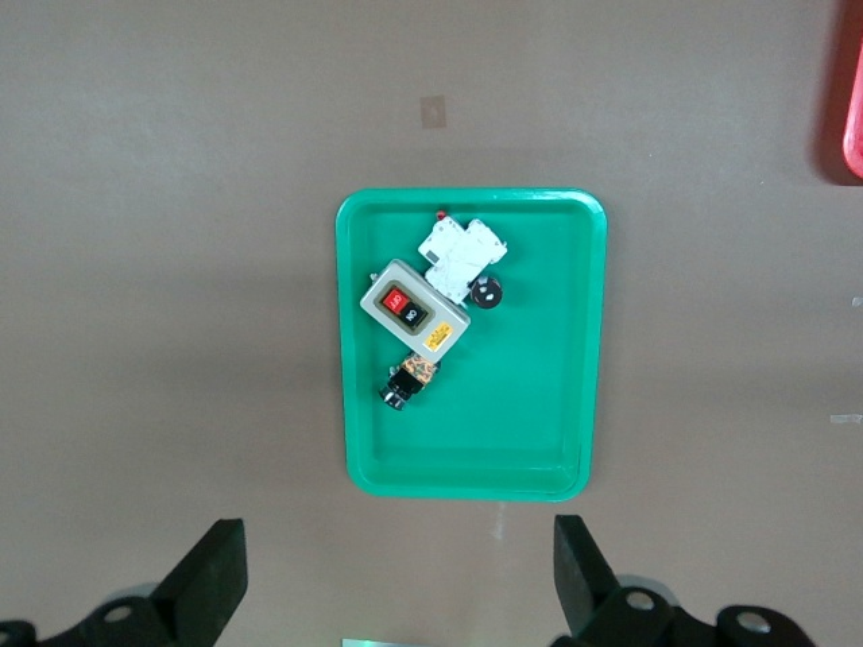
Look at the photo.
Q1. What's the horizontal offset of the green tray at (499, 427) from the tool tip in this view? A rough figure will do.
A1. Estimate: 8 centimeters to the right.

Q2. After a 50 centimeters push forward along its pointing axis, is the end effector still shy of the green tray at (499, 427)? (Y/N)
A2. N.

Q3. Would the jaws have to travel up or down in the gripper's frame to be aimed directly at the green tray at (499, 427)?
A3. The gripper should go down.

